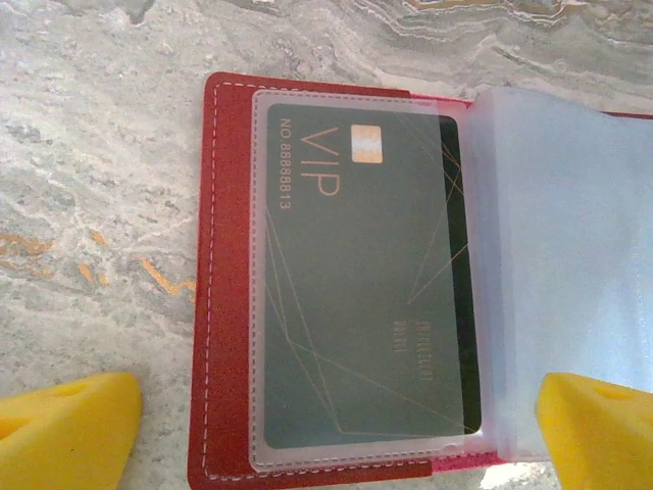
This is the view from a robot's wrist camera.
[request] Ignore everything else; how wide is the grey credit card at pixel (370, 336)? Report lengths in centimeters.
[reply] Roughly 5.4 cm.
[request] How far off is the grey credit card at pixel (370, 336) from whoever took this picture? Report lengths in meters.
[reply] Roughly 0.099 m from the viewpoint.
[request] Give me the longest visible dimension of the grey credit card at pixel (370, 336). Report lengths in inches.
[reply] Probably 3.4 in.
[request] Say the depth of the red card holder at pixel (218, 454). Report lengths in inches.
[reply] The red card holder at pixel (218, 454) sits about 3.5 in away.
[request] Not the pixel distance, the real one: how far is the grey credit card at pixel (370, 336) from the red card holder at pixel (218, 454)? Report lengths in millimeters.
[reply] Best guess: 44 mm.
